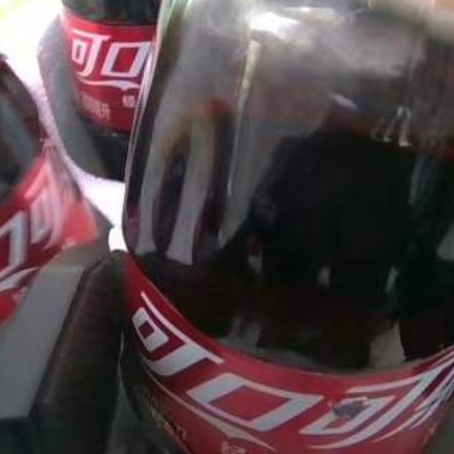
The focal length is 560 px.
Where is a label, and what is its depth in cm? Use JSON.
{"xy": [285, 432], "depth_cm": 6.3}
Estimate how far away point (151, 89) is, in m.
0.07
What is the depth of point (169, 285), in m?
0.06
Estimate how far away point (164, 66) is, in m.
0.06
